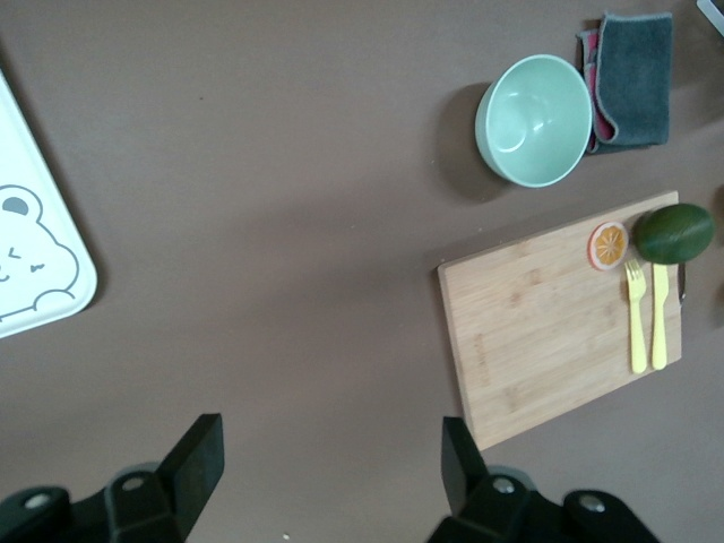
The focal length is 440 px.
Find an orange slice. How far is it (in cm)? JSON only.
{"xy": [606, 243], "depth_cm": 51.3}
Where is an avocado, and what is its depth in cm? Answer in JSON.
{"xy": [672, 234], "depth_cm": 47.7}
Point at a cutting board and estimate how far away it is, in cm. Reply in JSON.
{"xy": [539, 319], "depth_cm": 51.3}
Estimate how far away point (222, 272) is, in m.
0.408
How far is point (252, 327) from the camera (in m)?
0.427
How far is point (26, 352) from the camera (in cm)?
37.2
